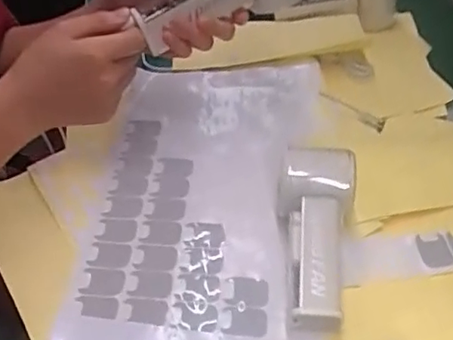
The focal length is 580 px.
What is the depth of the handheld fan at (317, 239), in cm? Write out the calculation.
Endpoints: (316, 148), (316, 330)
Actual size ≈ 14.0 cm
Size in pixels = 330 − 148 = 182 px
Depth = focal length × actual size / size in pixels = 580 × 14.0 / 182 = 44.6 cm
